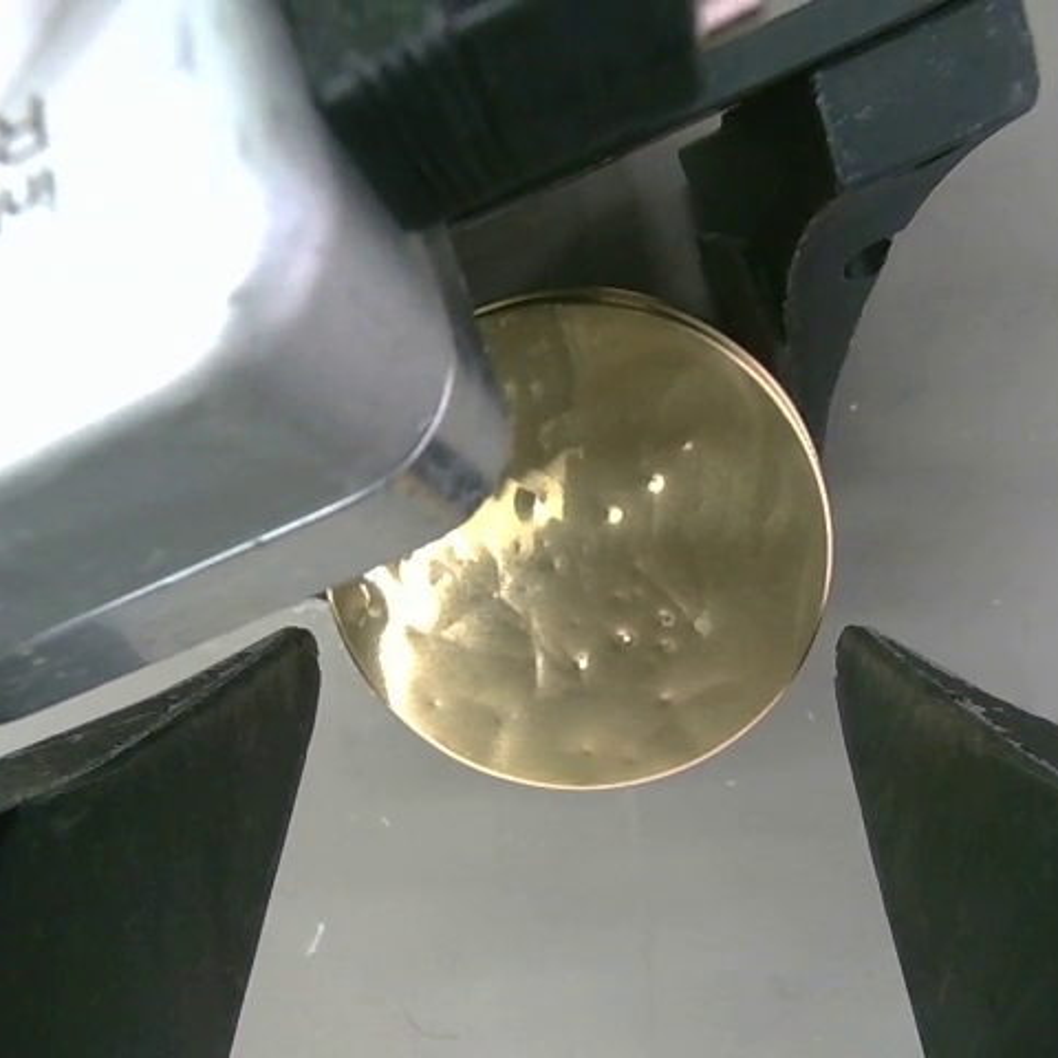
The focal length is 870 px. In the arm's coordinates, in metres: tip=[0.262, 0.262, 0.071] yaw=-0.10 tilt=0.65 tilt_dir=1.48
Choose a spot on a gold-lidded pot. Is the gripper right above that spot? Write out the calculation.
Gold-lidded pot: at (620, 611)
Spot straight below the gripper: (575, 653)
Error right in the image ≈ 0.007 m
Error up in the image ≈ 0.010 m
Image right, in the arm's axes = (cos(yaw), sin(yaw)) = (cos(-0.10), sin(-0.10)) = (0.995, -0.100)
Image up, in the arm's axes = (-sin(yaw), cos(yaw)) = (0.100, 0.995)
Move = error right * image right + error up * image up = 0.007 * (0.995, -0.100) + 0.010 * (0.100, 0.995) = (0.008, 0.009) m
Target = tip + move = (0.262, 0.262) + (0.008, 0.009) = (0.270, 0.271) m
Length of the move = sqrt(0.008^2 + 0.009^2) = 0.012 m
Lined up (within 0.02 m)? 0.012 < 0.02, so yes
